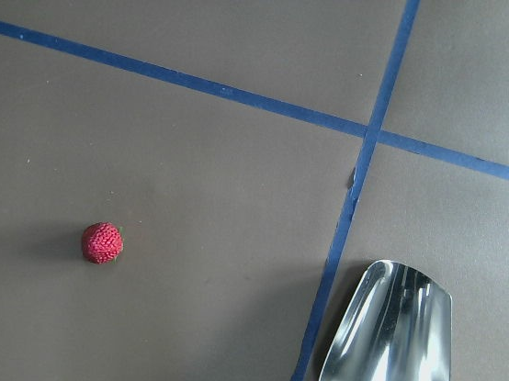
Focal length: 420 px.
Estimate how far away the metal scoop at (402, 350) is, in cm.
32.6
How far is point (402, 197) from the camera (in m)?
0.335
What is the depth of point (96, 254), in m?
0.315
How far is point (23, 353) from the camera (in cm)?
34.3
